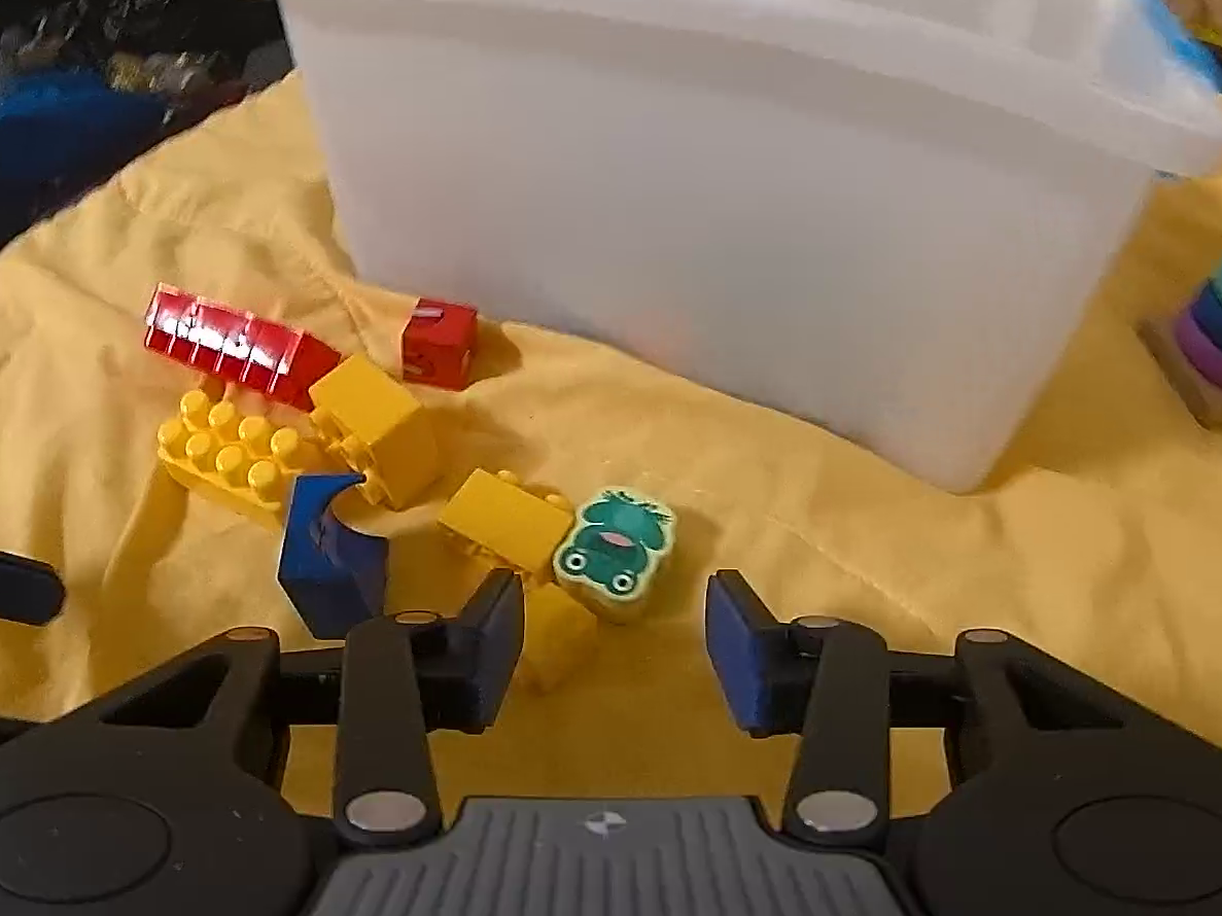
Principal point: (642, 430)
Report the vector from the camera to the rainbow stacking toy as three numbers in mm, with axes x forward, y left, z up.
(235, -235, 24)
